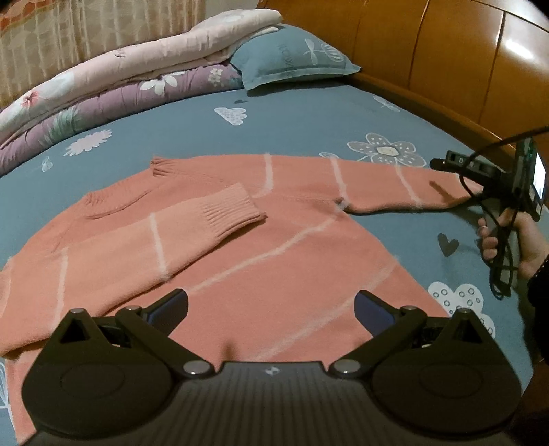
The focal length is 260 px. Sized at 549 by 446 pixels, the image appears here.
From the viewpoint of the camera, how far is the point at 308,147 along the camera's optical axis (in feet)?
1.46

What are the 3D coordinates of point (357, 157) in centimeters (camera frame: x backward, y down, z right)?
(-42.3, -12.9, 15.2)

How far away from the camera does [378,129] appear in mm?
523

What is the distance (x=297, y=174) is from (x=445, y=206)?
0.23 m

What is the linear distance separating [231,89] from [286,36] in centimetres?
26.9

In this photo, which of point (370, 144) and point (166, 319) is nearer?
point (166, 319)

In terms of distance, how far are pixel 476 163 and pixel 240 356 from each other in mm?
349

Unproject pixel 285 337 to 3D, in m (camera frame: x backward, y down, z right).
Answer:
(-0.198, 0.088, 0.012)

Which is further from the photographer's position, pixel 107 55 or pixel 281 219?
pixel 107 55

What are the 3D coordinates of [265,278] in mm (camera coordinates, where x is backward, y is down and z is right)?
(-239, 45, -6)

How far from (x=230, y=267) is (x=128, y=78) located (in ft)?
2.38

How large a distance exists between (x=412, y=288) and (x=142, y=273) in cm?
27.4

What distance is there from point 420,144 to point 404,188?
0.773 feet

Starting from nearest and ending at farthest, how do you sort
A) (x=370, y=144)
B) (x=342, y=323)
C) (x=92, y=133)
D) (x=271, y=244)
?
(x=342, y=323) < (x=271, y=244) < (x=370, y=144) < (x=92, y=133)

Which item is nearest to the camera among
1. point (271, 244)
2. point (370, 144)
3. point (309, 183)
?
point (271, 244)

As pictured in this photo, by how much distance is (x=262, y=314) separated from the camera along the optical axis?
0.21 meters

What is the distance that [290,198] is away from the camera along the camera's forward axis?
31.4 centimetres

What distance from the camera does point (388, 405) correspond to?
0.140 feet

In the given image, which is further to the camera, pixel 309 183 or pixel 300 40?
pixel 300 40

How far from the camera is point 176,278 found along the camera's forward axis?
0.783 feet

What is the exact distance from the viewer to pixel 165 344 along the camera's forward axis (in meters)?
0.07

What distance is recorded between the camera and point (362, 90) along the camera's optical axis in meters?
0.76

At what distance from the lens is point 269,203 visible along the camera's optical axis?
0.31m
